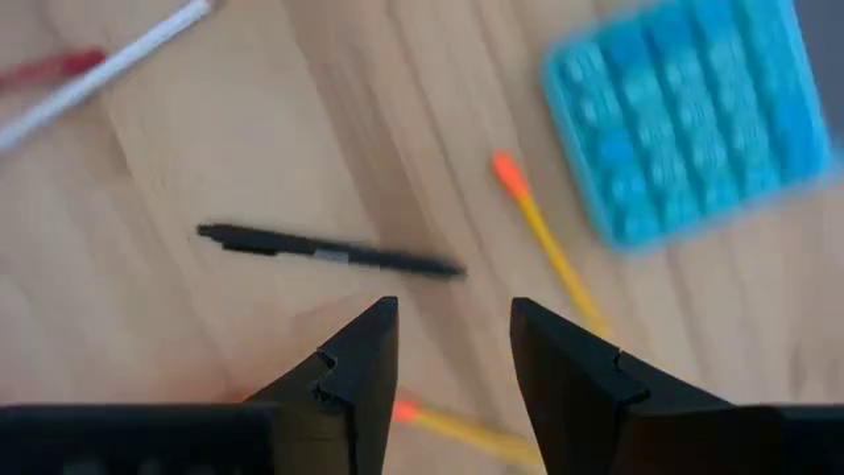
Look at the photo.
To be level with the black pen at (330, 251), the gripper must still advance one hundred eighteen millimetres.
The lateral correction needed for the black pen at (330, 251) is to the left.
